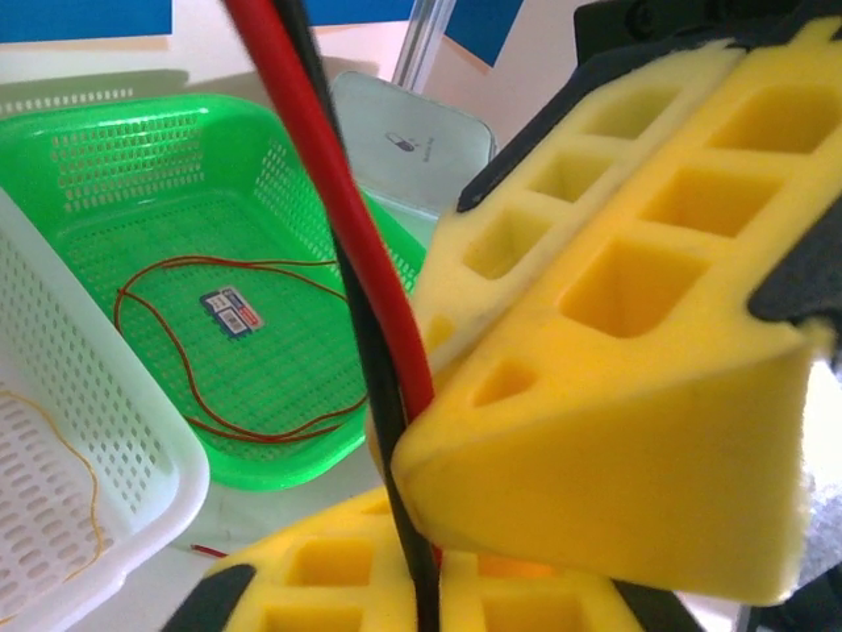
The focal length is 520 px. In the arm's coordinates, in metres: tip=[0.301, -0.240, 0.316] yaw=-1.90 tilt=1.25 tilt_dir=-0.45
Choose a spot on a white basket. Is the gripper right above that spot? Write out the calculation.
White basket: at (66, 358)
Spot straight below the gripper: (430, 508)
Gap right in the image ≈ -0.164 m
Gap up in the image ≈ 0.171 m
Image right, in the arm's axes = (cos(yaw), sin(yaw)) = (cos(-1.90), sin(-1.90)) = (-0.323, -0.946)
Image up, in the arm's axes = (-sin(yaw), cos(yaw)) = (0.946, -0.323)
Move = gap right × image right + gap up × image up = -0.164 × (-0.323, -0.946) + 0.171 × (0.946, -0.323) = (0.215, 0.100) m
Goal = tip + move = (0.301, -0.240) + (0.215, 0.100) = (0.516, -0.140) m
Distance to move = √(0.215² + 0.100²) = 0.237 m
Lined up (within 0.02 m)? 0.237 ≥ 0.02, so no
